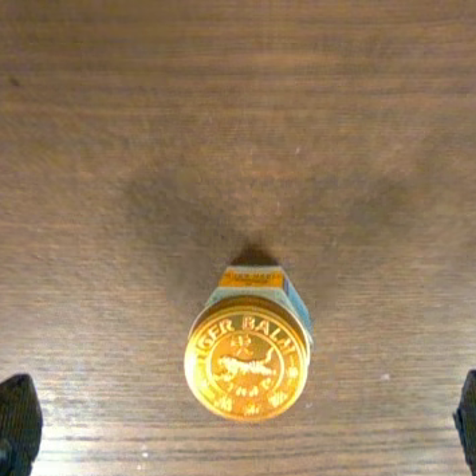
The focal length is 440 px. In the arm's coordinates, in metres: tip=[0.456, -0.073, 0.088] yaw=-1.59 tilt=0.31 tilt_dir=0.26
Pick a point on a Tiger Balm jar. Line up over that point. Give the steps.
Tiger Balm jar: at (247, 355)
Where the gripper would land: (261, 330)
Error right in the image ≈ -0.004 m
Error up in the image ≈ -0.009 m
Image right, in the arm's axes = (cos(yaw), sin(yaw)) = (cos(-1.59), sin(-1.59)) = (-0.019, -1.000)
Image up, in the arm's axes = (-sin(yaw), cos(yaw)) = (1.000, -0.019)
Move = error right * image right + error up * image up = -0.004 * (-0.019, -1.000) + (-0.009) * (1.000, -0.019) = (-0.009, 0.004) m
Target = tip + move = (0.456, -0.073) + (-0.009, 0.004) = (0.447, -0.069) m
Length of the move = sqrt((-0.009)^2 + 0.004^2) = 0.010 m
Lined up before the move (within 0.02 m)? 0.010 < 0.02, so yes
